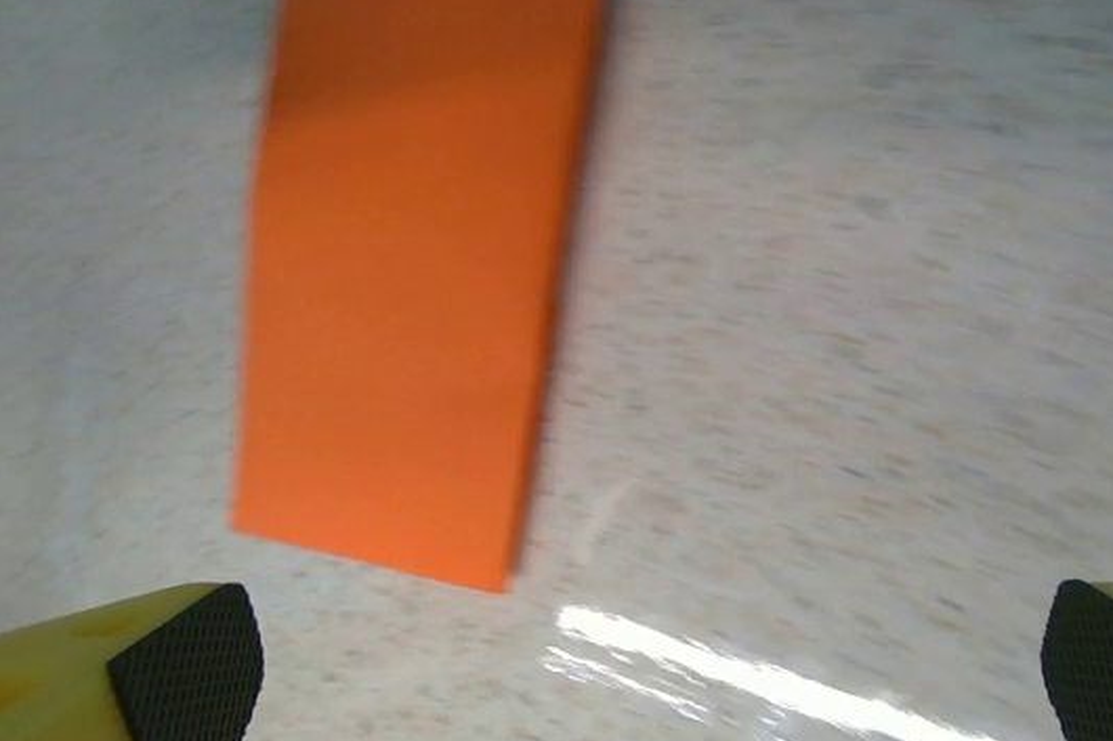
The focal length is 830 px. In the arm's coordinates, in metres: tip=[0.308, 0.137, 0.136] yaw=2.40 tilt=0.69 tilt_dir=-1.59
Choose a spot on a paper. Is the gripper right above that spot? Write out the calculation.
Paper: pixel (416, 248)
Where the gripper would land: (896, 472)
Error right in the picture ≈ -0.132 m
Error up in the picture ≈ 0.062 m
Picture right, in the arm's axes = (cos(yaw), sin(yaw)) = (cos(2.40), sin(2.40)) = (-0.737, 0.675)
Picture up, in the arm's axes = (-sin(yaw), cos(yaw)) = (-0.675, -0.737)
Move = error right × picture right + error up × picture up = -0.132 × (-0.737, 0.675) + 0.062 × (-0.675, -0.737) = (0.055, -0.135) m
Goal = tip + move = (0.308, 0.137) + (0.055, -0.135) = (0.363, 0.002) m
Length of the move = √(0.055² + (-0.135)²) = 0.146 m
Lined up (within 0.02 m)? 0.146 ≥ 0.02, so no
